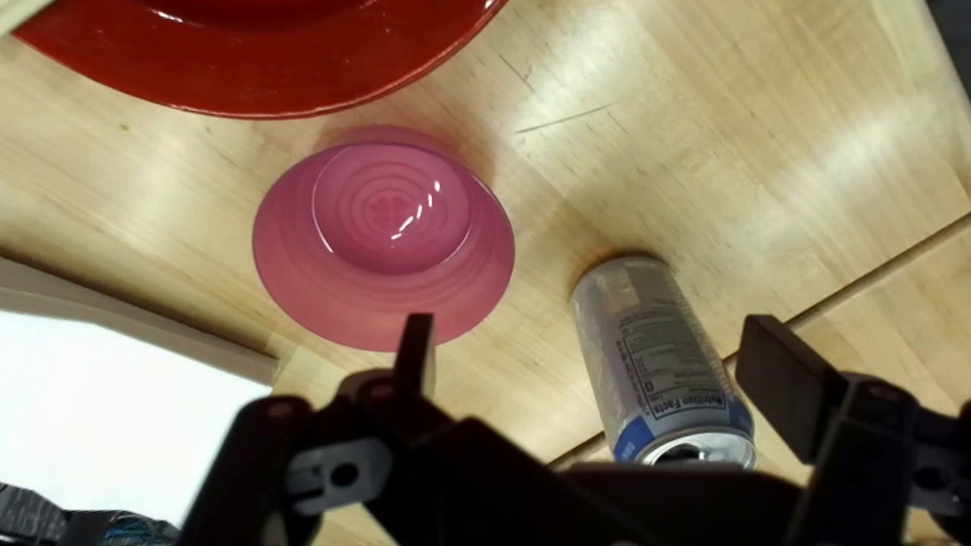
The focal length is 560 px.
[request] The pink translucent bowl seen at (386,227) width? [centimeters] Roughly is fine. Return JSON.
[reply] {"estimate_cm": 11}
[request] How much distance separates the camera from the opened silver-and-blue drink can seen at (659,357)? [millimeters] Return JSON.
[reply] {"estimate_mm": 256}
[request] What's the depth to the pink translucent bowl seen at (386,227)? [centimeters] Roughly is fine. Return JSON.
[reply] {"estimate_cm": 30}
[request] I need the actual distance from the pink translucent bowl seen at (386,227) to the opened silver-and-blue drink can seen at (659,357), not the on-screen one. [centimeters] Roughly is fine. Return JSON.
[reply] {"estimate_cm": 15}
